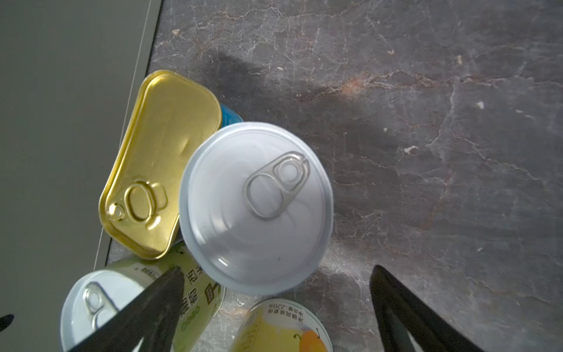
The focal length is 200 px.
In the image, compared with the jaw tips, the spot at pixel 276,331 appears lower.
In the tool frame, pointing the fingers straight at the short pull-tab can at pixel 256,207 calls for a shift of 0.008 m to the left and 0.032 m up.
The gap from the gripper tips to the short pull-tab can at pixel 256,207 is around 0.035 m.
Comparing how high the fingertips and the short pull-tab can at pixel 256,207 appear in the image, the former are lower.
